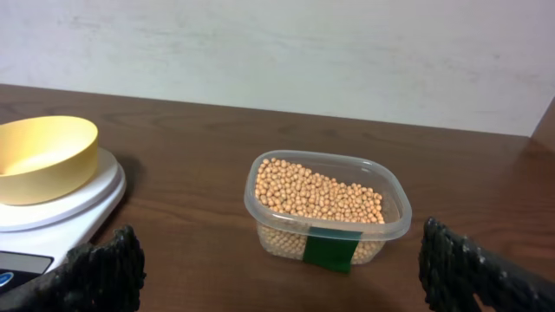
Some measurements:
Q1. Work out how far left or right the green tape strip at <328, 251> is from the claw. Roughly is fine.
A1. 5 centimetres to the right.

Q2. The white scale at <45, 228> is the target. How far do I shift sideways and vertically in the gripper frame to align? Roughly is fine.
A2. 22 centimetres to the left and 11 centimetres down.

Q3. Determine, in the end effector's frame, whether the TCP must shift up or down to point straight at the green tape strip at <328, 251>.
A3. Down.

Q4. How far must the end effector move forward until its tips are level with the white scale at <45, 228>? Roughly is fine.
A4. About 14 centimetres.

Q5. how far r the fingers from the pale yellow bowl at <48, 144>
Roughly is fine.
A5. About 36 centimetres.

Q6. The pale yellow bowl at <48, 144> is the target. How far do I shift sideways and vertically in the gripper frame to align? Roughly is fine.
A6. 27 centimetres to the left and 5 centimetres down.

